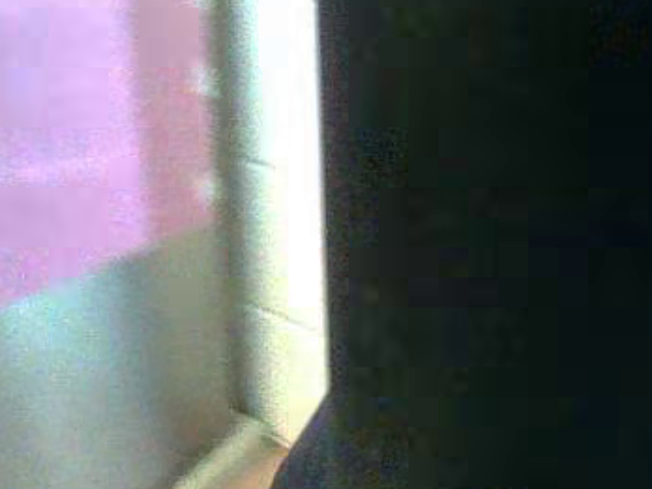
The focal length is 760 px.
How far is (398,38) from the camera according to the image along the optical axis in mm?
51

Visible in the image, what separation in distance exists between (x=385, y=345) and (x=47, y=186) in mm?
828

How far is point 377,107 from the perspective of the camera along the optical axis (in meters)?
0.054

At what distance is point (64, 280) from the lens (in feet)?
2.885

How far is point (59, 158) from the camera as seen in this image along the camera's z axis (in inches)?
32.96

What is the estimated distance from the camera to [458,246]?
5.5 cm

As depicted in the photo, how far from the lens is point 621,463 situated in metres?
0.057

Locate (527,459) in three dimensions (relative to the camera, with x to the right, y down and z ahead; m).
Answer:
(0.016, 0.017, 0.060)

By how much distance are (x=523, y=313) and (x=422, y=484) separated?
19 mm

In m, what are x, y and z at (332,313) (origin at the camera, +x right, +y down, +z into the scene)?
(0.001, 0.006, 0.065)

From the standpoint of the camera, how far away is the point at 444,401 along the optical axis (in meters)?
0.061

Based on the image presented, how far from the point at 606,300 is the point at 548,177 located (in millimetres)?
10

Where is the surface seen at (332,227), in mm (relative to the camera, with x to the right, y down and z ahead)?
(1, -1, 61)

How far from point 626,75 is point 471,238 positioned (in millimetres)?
15

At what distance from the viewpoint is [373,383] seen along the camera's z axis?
2.49 inches

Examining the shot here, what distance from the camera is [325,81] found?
0.055 metres
